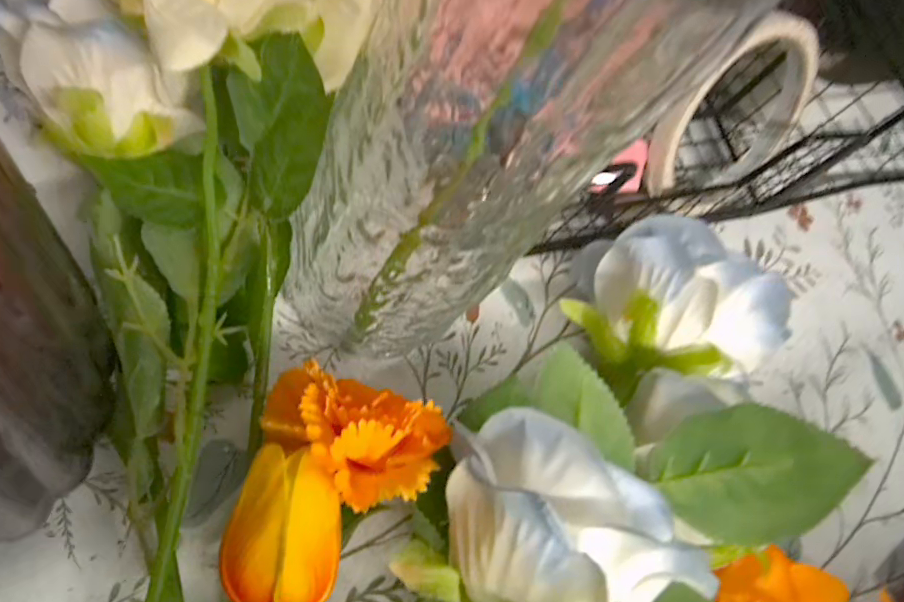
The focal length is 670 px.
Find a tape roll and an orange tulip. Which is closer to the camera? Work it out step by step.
Tape roll: pixel (731, 124), depth: about 36.9 cm
Orange tulip: pixel (285, 528), depth: about 18.2 cm
Compare the depths: 18.2 < 36.9
Closer to the camera: orange tulip
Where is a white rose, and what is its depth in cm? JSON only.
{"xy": [565, 544], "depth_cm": 15.8}
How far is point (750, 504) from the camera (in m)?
0.210
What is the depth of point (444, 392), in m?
0.279
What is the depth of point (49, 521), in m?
0.224
